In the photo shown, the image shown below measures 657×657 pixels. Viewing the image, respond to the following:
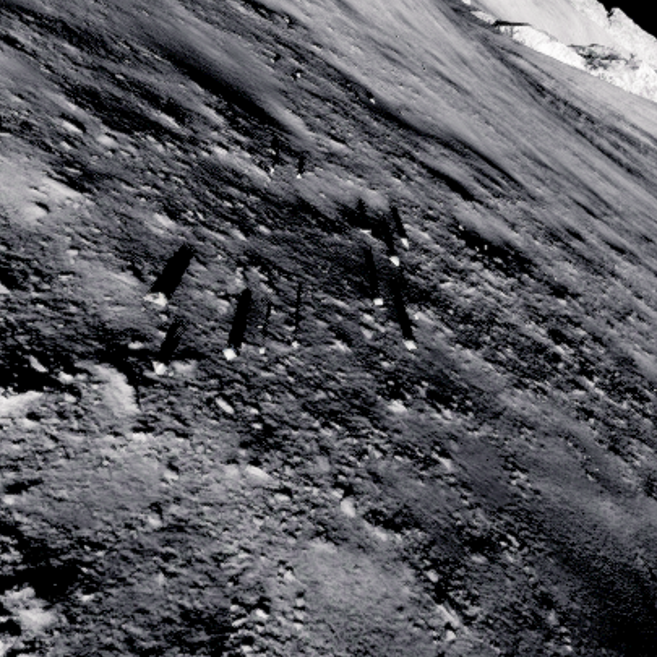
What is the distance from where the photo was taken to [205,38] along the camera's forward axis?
13.8 feet

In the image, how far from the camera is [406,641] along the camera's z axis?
1388 millimetres

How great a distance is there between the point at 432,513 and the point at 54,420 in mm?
1174

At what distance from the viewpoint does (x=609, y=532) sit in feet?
7.41

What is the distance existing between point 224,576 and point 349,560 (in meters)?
0.36

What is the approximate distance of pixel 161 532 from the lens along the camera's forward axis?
1.30 m

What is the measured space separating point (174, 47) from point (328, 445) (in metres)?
3.28

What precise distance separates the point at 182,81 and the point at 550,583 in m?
3.37

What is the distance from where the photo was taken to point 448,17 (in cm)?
1296

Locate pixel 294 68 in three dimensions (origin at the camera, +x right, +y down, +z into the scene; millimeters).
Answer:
(-318, -2537, 4922)

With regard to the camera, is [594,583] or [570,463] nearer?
[594,583]

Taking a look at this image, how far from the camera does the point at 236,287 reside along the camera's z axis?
2122 mm

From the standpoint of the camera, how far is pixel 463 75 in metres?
9.78

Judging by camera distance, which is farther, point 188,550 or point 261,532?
point 261,532

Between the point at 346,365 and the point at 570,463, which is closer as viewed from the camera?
the point at 346,365

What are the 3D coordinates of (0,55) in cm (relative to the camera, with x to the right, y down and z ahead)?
(-152, -128, 248)

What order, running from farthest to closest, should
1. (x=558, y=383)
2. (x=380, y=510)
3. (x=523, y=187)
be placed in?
(x=523, y=187) → (x=558, y=383) → (x=380, y=510)

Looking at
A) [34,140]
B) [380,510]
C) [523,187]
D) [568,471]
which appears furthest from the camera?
[523,187]

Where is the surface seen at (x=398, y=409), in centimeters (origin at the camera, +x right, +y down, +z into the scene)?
(29, 32, 210)

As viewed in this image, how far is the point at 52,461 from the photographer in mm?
1312

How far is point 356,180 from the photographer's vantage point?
3.74 meters

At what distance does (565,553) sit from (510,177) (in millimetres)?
5537

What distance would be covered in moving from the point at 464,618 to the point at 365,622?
1.16ft
